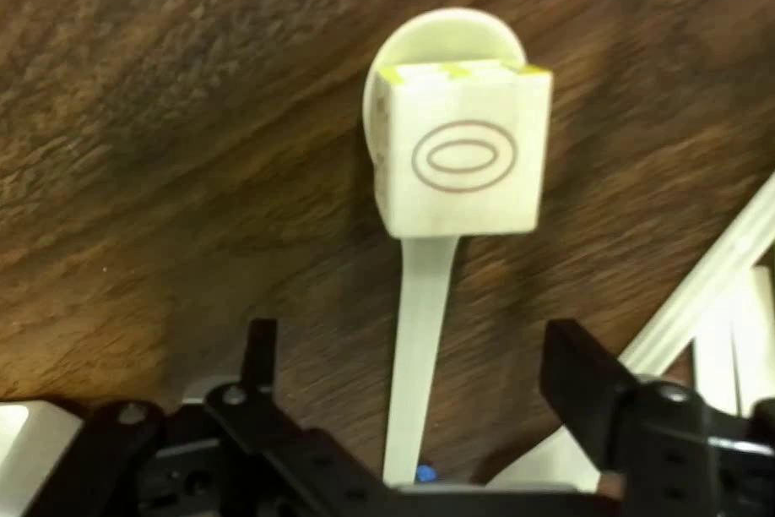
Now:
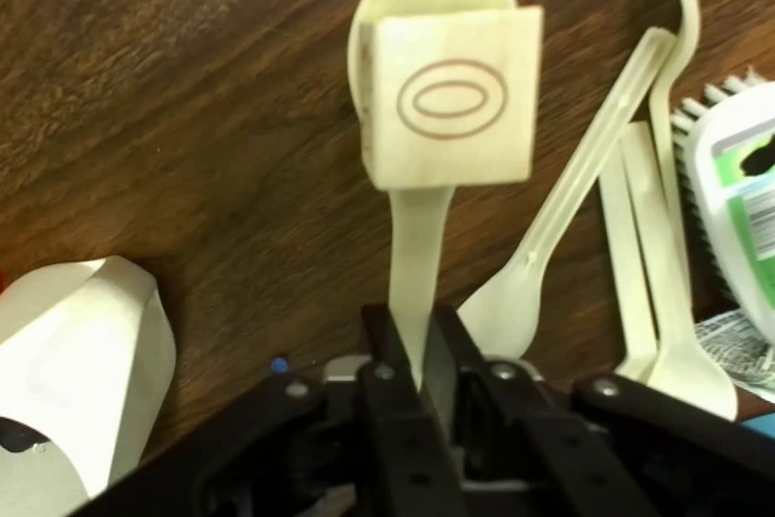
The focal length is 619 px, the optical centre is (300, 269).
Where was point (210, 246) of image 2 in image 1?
[172, 388]
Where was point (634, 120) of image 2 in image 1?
[755, 267]
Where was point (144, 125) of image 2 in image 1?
[86, 238]
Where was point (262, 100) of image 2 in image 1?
[248, 214]
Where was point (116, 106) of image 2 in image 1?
[46, 211]
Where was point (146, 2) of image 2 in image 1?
[89, 79]
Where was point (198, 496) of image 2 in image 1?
on the gripper
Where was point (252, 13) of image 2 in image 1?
[238, 102]
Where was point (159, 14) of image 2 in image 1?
[108, 96]
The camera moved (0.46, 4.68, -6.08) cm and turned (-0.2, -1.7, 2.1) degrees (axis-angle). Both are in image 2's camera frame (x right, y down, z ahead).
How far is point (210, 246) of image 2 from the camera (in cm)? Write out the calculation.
In image 1: (172, 388)
Lens distortion: small
Without the rotation = (172, 388) rotated by (0.2, 1.7, -2.1) degrees = (195, 389)
Disparity in y = 389 - 246 = 143 px
Pixels from centre = 389 - 269 = 120 px
Depth = (focal length × move down - pixels from centre × move ahead) / disparity = (619 × 4.68 - 120 × (-6.08)) / 143 = (2896.92 - (-729.6)) / 143 = 3626.52 / 143 = 25.4 cm
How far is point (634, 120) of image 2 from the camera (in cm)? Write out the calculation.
In image 1: (755, 267)
Lens distortion: small
Without the rotation = (755, 267) rotated by (0.2, 1.7, -2.1) degrees = (784, 247)
Disparity in x = 784 - 634 = 150 px
Pixels from centre = 784 - 300 = 484 px
Depth = (focal length × move right - pixels from centre × move ahead) / disparity = (619 × 0.46 - 484 × (-6.08)) / 150 = (284.74 - (-2942.72)) / 150 = 3227.46 / 150 = 21.5 cm
